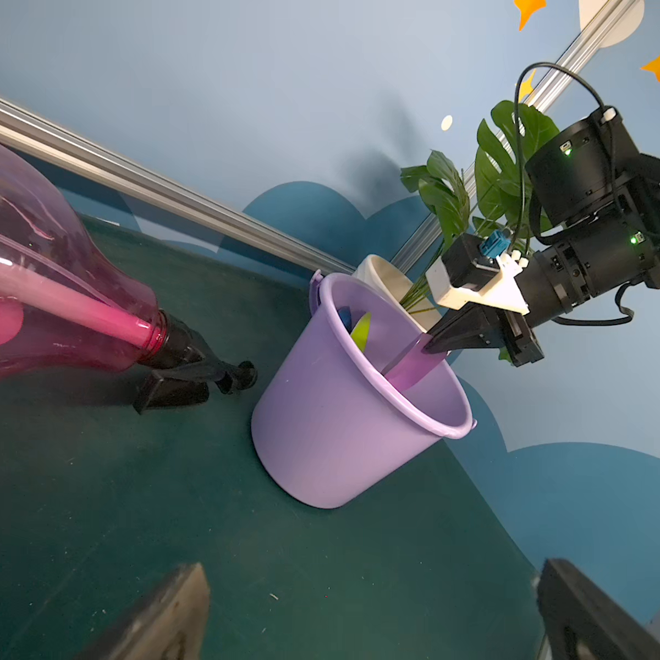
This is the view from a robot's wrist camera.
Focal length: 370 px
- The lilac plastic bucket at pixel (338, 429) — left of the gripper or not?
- Yes.
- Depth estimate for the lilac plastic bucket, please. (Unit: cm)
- 33.3 cm.
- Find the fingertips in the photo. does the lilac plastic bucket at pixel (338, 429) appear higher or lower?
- Higher.
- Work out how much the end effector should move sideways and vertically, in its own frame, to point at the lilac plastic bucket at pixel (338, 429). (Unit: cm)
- 3.1 cm to the left, 11.6 cm down.
